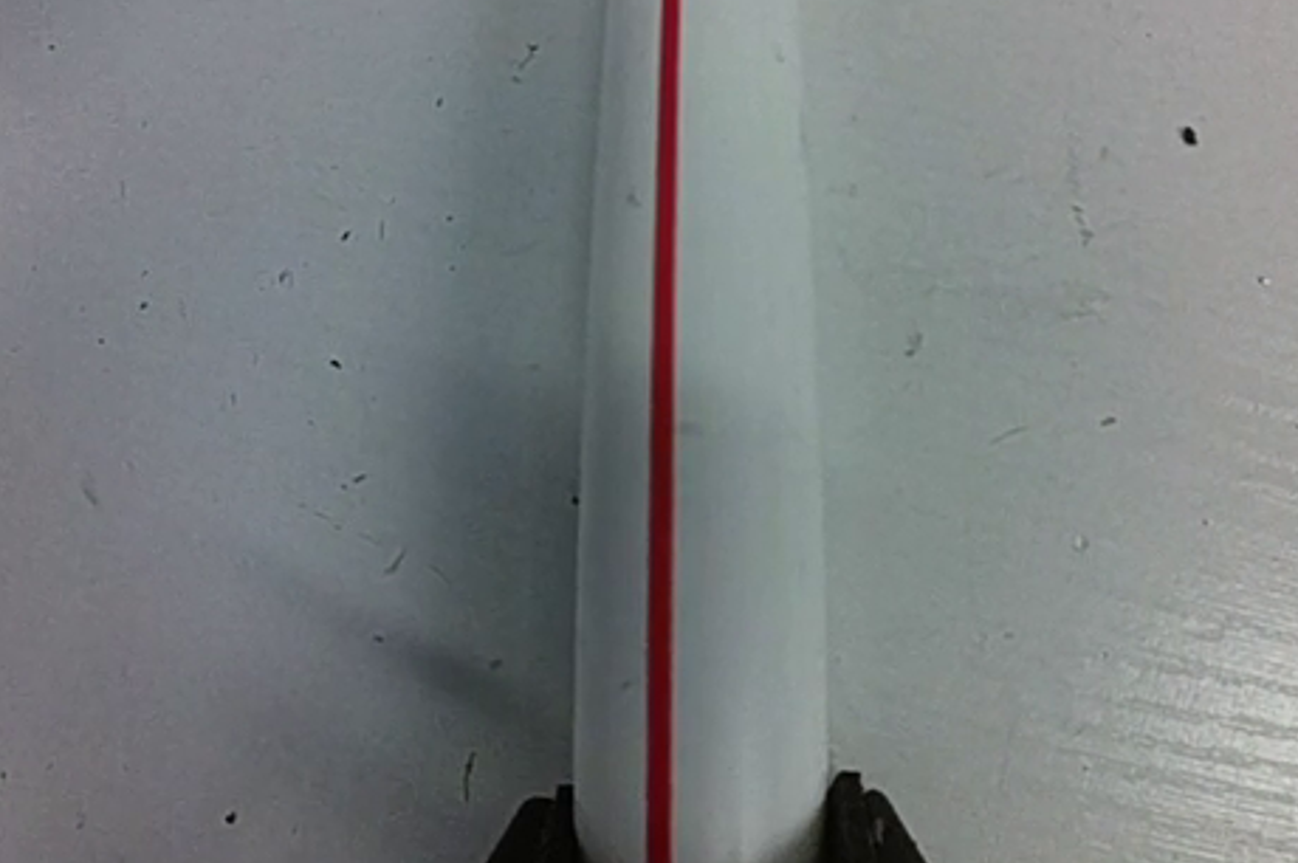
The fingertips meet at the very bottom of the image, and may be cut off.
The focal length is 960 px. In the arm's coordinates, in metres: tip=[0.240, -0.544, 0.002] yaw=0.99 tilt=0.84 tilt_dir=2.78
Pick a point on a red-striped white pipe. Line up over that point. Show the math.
Red-striped white pipe: pixel (698, 571)
Where the gripper would land: (718, 829)
Error right in the image ≈ 0.000 m
Error up in the image ≈ 0.027 m
Image right, in the arm's axes = (cos(yaw), sin(yaw)) = (cos(0.99), sin(0.99)) = (0.549, 0.836)
Image up, in the arm's axes = (-sin(yaw), cos(yaw)) = (-0.836, 0.549)
Move = error right · image right + error up · image up = 0.000 · (0.549, 0.836) + 0.027 · (-0.836, 0.549) = (-0.023, 0.015) m
New position = tip + move = (0.240, -0.544) + (-0.023, 0.015) = (0.217, -0.529) m
Distance to move = √((-0.023)² + 0.015²) = 0.027 m
Lined up already (within 0.02 m)? 0.027 ≥ 0.02, so no
